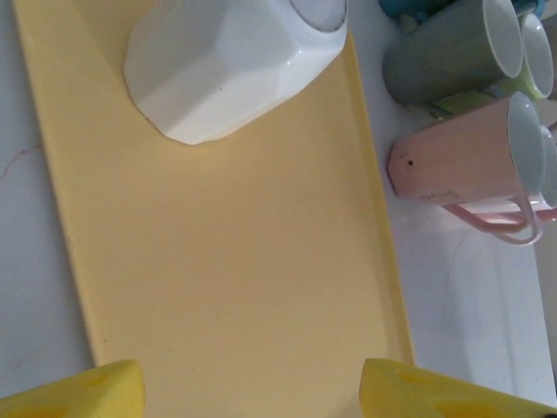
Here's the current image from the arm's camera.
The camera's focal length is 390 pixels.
**Which horizontal and vertical shift centers the end effector on the grey-green mug seen at [441, 54] (millimetres)? Roughly is fine. Say it as you would aloud.**
one hundred sixty-nine millimetres right, seventy millimetres up

**How far left or right of the fingertips is the pink mug seen at [462, 153] (millimetres)? Roughly is fine. Say it as you would aloud.**
one hundred seventy-three millimetres right

**How far away along the pointing direction is the grey-green mug seen at [441, 54] from the gripper fingertips (millimetres)? Roughly is fine. Say it as you would aloud.**
three hundred five millimetres

**how far forward along the gripper's axis is the pink mug seen at [462, 153] relative to the finger tips
Use millimetres. Roughly is fine. Say it as you would aloud.**
two hundred forty-two millimetres

